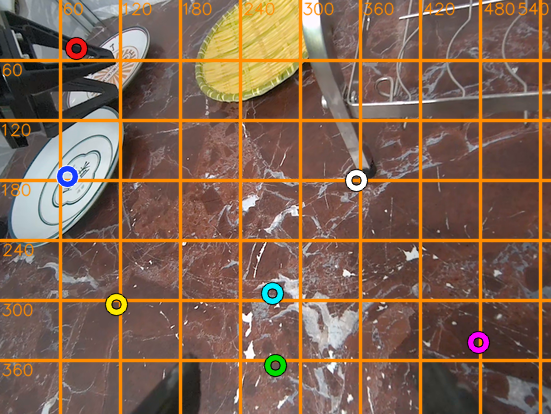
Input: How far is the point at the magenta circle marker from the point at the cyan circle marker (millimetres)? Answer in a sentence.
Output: That's roughly 147 mm.
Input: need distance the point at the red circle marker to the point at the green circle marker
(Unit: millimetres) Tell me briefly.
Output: Around 317 mm.
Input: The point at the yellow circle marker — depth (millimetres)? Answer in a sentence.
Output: It's 324 mm away.
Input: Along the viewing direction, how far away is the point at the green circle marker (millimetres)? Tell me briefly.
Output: Estimated at 226 mm.
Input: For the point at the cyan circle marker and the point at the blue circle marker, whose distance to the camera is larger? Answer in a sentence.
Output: The point at the blue circle marker is further away.
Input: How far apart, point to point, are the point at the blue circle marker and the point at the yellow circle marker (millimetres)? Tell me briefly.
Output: Approximately 235 mm.
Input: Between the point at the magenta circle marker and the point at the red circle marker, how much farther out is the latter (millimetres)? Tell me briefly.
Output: Roughly 123 mm.
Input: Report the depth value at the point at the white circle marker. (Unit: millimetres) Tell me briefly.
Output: 253 mm.
